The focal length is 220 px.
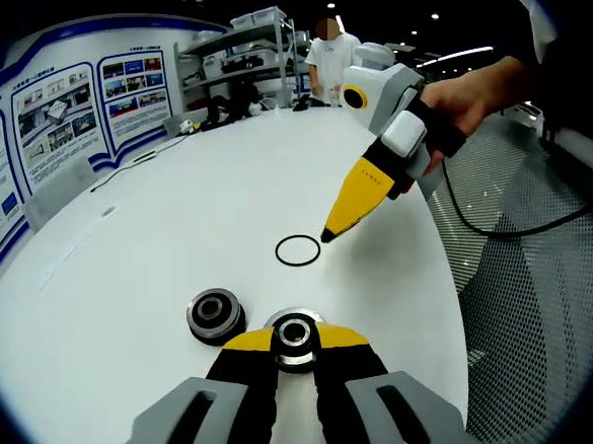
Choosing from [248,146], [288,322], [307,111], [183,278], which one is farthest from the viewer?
[307,111]

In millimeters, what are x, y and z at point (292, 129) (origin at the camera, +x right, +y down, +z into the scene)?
(-13, -326, 707)

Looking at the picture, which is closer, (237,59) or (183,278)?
(183,278)

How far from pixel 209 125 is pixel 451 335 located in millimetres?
1251

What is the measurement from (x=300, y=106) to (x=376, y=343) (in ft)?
4.66

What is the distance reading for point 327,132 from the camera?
24.41 inches

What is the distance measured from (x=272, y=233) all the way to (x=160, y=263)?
133 mm

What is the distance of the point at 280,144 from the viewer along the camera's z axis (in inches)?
21.19

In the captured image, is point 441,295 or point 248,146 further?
point 248,146

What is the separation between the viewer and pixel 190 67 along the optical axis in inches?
79.69

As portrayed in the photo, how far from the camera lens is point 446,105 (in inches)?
5.32

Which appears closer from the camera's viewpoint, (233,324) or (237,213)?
(233,324)

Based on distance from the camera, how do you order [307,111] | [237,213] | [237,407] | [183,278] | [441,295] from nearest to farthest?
[237,407] < [441,295] < [183,278] < [237,213] < [307,111]

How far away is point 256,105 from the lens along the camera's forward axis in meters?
1.27

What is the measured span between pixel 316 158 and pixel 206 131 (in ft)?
2.92

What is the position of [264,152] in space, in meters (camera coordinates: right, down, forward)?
(-0.076, -0.165, 0.489)

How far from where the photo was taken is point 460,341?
105 mm

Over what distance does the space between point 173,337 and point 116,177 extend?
0.80 m

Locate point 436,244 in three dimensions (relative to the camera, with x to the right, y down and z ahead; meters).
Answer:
(0.147, 0.023, 0.191)

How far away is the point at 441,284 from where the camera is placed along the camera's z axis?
0.15m

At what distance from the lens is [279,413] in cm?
8.8

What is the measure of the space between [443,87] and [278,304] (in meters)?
0.23

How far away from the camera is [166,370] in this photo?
0.11 meters
